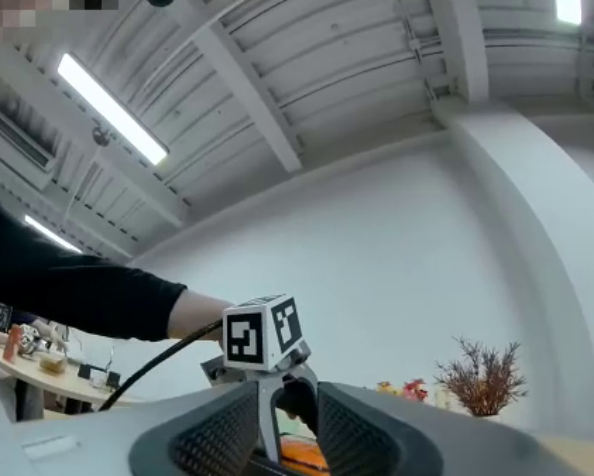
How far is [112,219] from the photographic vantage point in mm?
2955

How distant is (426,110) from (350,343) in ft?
6.74

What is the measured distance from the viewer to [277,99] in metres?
1.77

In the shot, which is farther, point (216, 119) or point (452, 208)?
point (216, 119)

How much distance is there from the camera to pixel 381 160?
1701 millimetres

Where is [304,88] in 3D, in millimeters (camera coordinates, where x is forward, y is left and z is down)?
(1690, -63, -1280)

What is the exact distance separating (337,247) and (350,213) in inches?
11.37

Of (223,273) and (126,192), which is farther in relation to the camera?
(126,192)

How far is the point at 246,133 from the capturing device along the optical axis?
201.9cm

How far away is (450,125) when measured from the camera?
136.2cm

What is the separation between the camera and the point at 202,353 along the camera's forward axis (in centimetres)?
153.1

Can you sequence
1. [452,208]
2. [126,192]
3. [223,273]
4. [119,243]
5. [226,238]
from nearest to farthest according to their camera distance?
[452,208] < [223,273] < [226,238] < [126,192] < [119,243]

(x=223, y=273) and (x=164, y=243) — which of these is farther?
(x=164, y=243)

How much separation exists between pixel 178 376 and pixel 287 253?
1498 mm

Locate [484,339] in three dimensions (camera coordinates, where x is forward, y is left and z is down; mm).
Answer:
(711, -865, 420)

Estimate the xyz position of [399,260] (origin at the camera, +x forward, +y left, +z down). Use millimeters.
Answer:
(1161, -596, 116)

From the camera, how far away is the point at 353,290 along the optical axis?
120.7cm

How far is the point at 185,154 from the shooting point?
218.6 cm

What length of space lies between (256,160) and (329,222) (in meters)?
1.16

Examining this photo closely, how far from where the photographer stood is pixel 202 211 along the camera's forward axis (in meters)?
2.57

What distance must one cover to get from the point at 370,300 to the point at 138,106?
8.728ft

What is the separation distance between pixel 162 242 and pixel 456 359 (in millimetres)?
3433

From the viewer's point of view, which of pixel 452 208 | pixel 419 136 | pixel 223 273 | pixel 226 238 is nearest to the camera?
pixel 452 208
